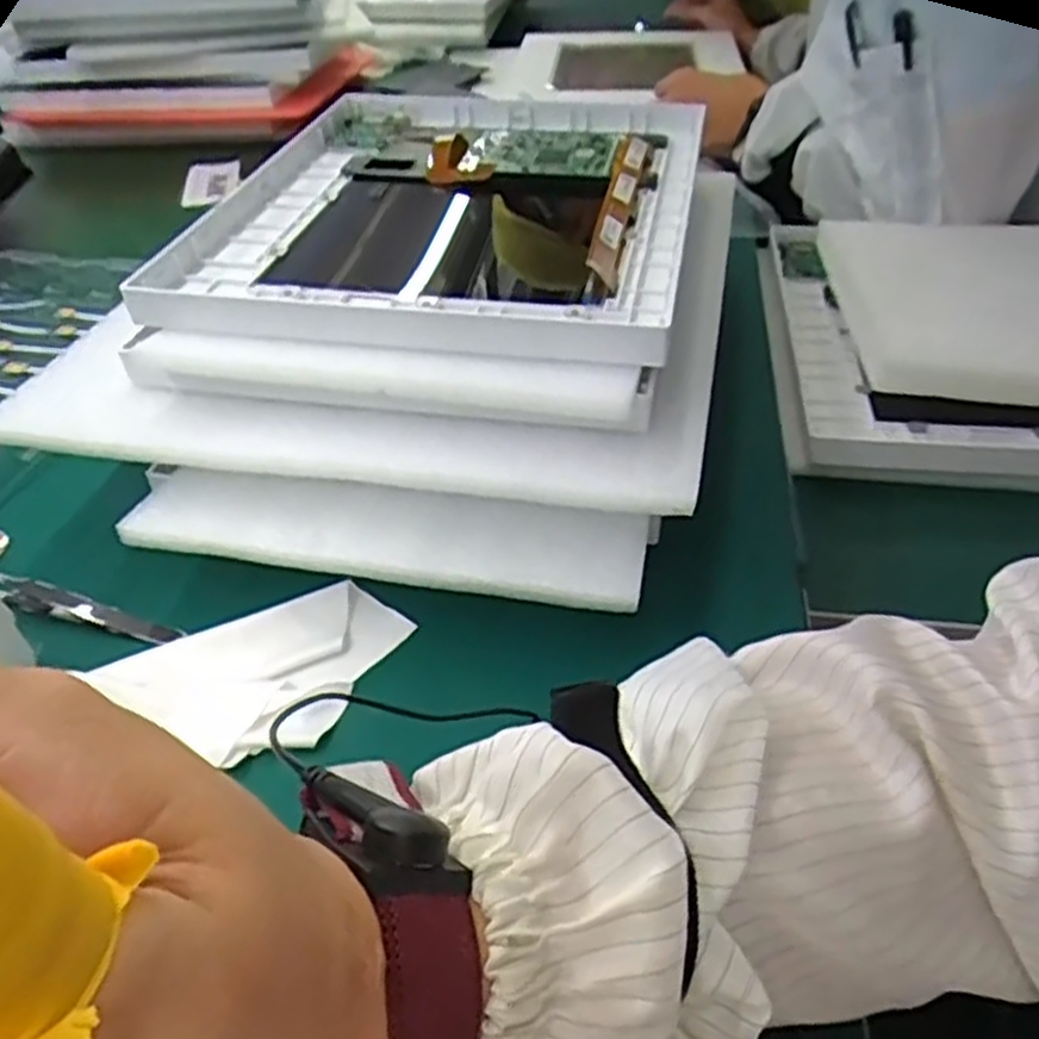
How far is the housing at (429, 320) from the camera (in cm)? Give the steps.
Endpoints: (121, 287), (672, 323)
Actual span ≈ 30.8 cm
Span in the image = √((672 - 121)² + (323 - 287)²) = 552 px
Focal length ≈ 880 px
Distance = focal length · actual span / span in the image = 880 · 30.8 / 552 = 49.1 cm
